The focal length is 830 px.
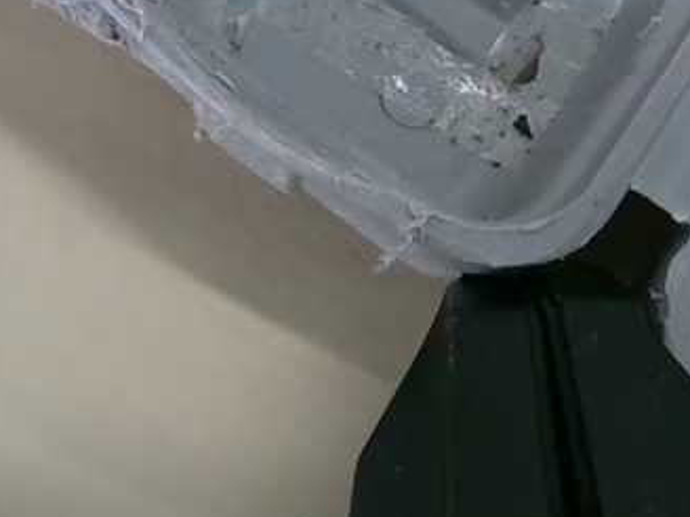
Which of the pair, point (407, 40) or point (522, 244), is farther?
point (407, 40)

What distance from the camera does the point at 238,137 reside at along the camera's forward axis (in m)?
0.081

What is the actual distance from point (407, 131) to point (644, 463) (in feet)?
0.163

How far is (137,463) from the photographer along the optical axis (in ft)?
0.324

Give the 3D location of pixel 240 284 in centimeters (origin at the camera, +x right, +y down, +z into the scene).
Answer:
(-1.2, 0.3, 10.3)

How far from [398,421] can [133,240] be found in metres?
0.048

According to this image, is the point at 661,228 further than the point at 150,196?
No

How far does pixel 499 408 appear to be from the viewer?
6.4 centimetres

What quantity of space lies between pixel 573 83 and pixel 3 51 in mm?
71

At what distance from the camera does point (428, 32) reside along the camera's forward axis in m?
0.099

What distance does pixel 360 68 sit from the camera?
0.097 meters

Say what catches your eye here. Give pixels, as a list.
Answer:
- hinge notch (623, 232)

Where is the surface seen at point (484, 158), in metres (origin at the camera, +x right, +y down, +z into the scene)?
(0.016, -0.012, 0.095)

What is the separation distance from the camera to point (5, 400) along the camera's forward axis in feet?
0.326

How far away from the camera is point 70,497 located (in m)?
0.097

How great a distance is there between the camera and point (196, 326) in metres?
0.103
